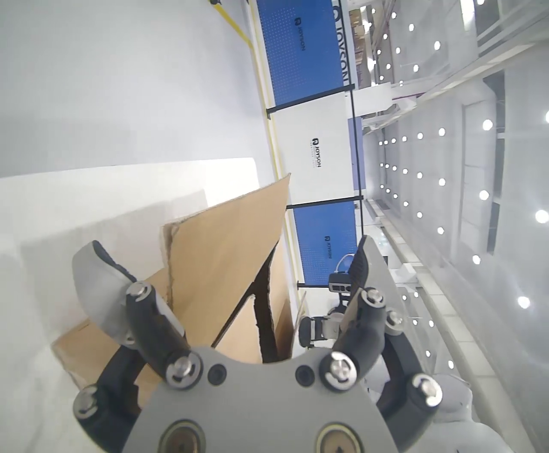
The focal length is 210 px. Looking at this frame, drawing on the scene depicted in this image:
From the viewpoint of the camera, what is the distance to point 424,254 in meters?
6.608

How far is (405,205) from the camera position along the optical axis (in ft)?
24.720

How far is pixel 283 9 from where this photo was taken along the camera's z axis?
2.332 m

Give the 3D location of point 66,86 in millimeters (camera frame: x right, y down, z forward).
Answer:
(-747, -545, 707)

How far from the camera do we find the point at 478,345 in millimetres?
4391

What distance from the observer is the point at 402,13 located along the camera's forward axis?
4.393 meters

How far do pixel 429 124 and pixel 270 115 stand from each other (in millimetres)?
5999

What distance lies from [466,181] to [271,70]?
226.77 inches

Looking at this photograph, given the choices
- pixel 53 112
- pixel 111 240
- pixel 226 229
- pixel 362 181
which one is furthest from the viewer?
pixel 362 181

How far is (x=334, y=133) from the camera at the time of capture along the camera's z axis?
8.622 feet

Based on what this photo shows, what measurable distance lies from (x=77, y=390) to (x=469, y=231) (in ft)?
24.739

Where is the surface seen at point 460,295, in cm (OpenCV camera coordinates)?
(531.7, 176.0, 519.2)

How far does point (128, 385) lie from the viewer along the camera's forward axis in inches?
3.00

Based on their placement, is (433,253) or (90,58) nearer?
(90,58)

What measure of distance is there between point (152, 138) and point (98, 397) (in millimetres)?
1274

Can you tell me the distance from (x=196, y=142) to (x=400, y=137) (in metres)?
8.108

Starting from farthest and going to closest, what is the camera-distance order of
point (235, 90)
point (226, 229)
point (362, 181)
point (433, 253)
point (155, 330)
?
point (433, 253), point (362, 181), point (235, 90), point (226, 229), point (155, 330)

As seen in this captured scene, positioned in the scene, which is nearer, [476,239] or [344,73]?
[344,73]

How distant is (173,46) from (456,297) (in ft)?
25.067

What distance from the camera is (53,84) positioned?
2.189 ft

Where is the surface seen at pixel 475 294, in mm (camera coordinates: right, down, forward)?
(5536, 1684, 4967)

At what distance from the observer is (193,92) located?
1.428 m

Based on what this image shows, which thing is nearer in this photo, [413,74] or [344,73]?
[344,73]
